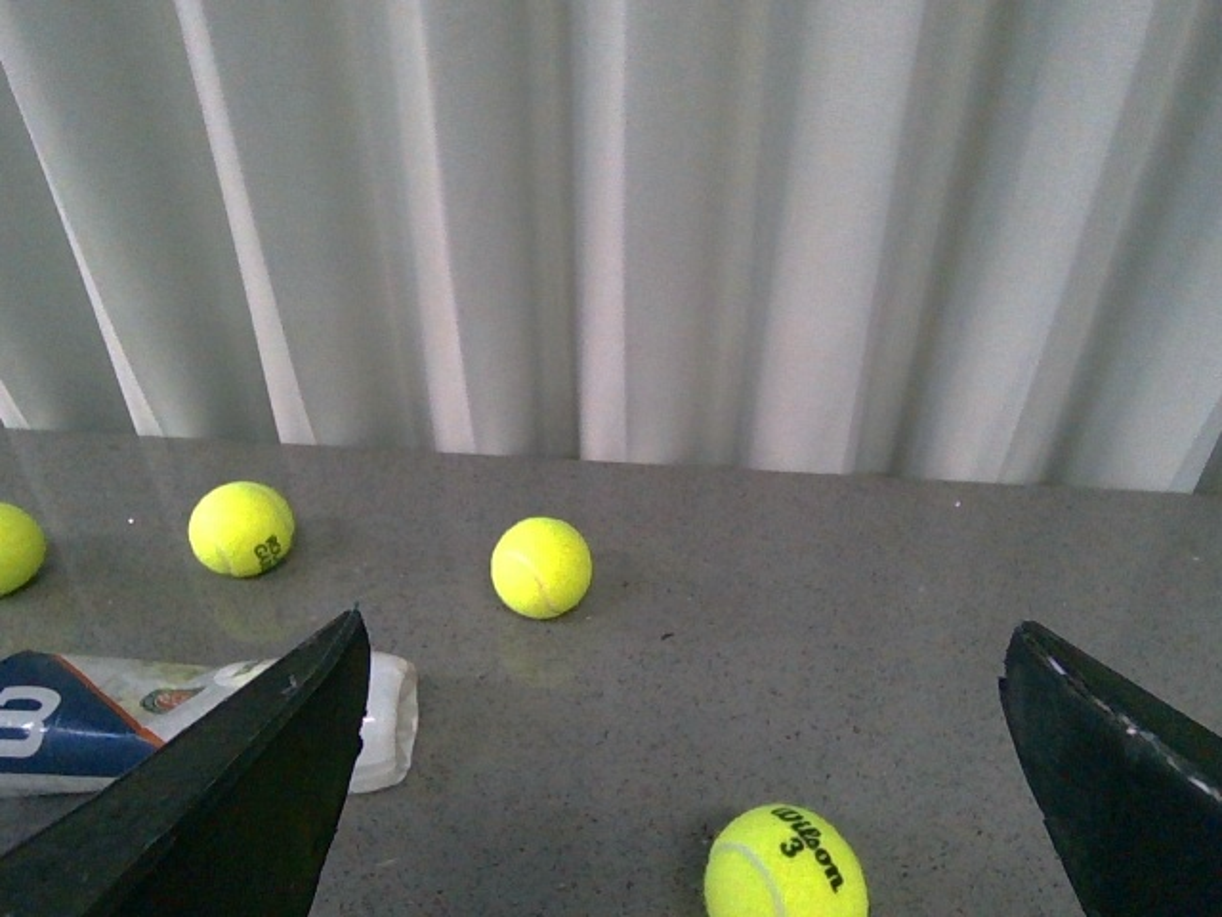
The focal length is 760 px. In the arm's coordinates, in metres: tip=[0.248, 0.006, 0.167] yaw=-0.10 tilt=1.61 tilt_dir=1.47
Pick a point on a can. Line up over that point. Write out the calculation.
Can: pixel (79, 717)
Where the gripper would land: below the picture
Offset right in the picture ≈ -0.267 m
Offset up in the picture ≈ 0.180 m
Picture right, in the arm's axes = (cos(yaw), sin(yaw)) = (cos(-0.10), sin(-0.10)) = (0.995, -0.100)
Picture up, in the arm's axes = (-sin(yaw), cos(yaw)) = (0.100, 0.995)
Move = offset right · picture right + offset up · picture up = -0.267 · (0.995, -0.100) + 0.180 · (0.100, 0.995) = (-0.248, 0.206) m
Goal = tip + move = (0.248, 0.006) + (-0.248, 0.206) = (0.000, 0.212) m
Length of the move = √((-0.248)² + 0.206²) = 0.322 m
Already lined up (within 0.02 m)? 0.322 ≥ 0.02, so no
